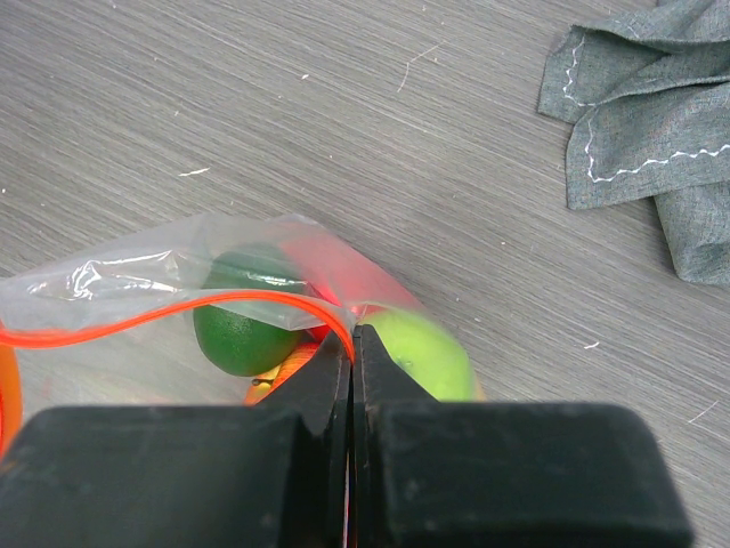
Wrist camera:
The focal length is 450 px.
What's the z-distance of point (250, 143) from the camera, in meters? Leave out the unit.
0.368
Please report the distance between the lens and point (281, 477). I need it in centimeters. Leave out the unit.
3.6
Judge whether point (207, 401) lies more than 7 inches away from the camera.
yes
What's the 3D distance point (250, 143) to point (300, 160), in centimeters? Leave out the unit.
4.5
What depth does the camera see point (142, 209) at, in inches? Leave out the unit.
14.2
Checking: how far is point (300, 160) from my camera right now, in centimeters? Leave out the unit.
36.5
